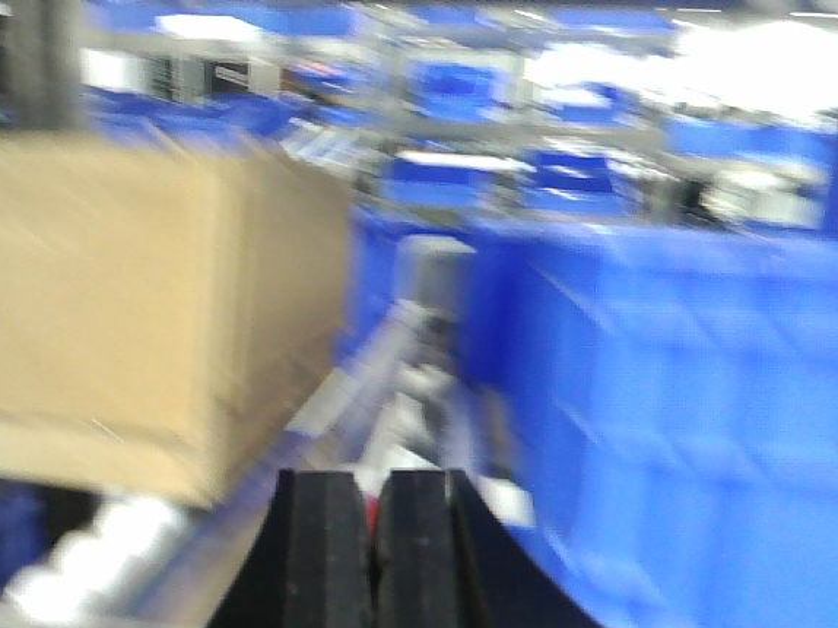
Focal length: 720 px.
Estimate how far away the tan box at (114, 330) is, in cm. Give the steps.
Real size ≈ 18.4 cm
Opposite edges: (102, 486), (129, 149)
Apparent size = √((129 - 102)² + (486 - 149)²) = 338 px
Depth = focal length · real size / apparent size = 720 · 18.4 / 338 = 39.2 cm
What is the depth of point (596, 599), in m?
0.309
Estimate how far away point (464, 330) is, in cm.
71.5
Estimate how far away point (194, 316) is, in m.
0.378
